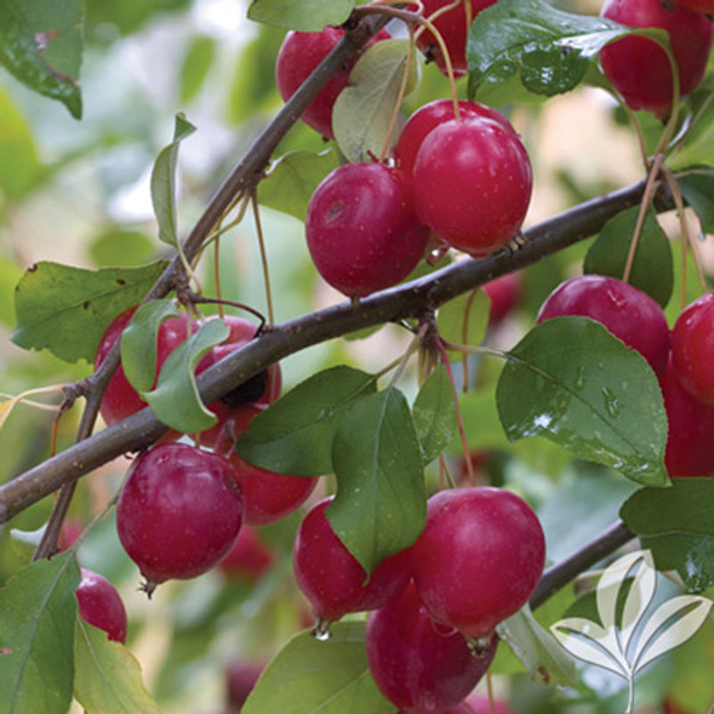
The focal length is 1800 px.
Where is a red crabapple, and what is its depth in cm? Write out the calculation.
Position in the image: (477, 557)
Edge pixels: (460, 630), (494, 489)
Apparent size = sqrt((494 - 460)^2 + (630 - 489)^2) = 145 px
Real size: about 3.1 cm
Depth = focal length * real size / apparent size = 1800 * 3.1 / 145 = 38.5 cm
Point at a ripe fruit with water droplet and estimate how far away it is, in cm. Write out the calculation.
Position in the image: (179, 511)
Edge pixels: (150, 593), (197, 449)
Apparent size = sqrt((197 - 150)^2 + (593 - 449)^2) = 151 px
Real size: about 3.4 cm
Depth = focal length * real size / apparent size = 1800 * 3.4 / 151 = 40.5 cm
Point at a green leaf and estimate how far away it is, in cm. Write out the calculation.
Position in the image: (377, 479)
Edge pixels: (369, 573), (380, 391)
Apparent size = sqrt((380 - 369)^2 + (573 - 391)^2) = 182 px
Real size: about 3.9 cm
Depth = focal length * real size / apparent size = 1800 * 3.9 / 182 = 38.6 cm
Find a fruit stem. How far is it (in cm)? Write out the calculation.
Position in the image: (457, 413)
Edge pixels: (440, 339), (474, 484)
Apparent size = sqrt((474 - 440)^2 + (484 - 339)^2) = 149 px
Real size: about 3.5 cm
Depth = focal length * real size / apparent size = 1800 * 3.5 / 149 = 42.3 cm
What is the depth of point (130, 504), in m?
0.40
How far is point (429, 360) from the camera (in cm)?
42.5
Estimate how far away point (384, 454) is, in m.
0.39
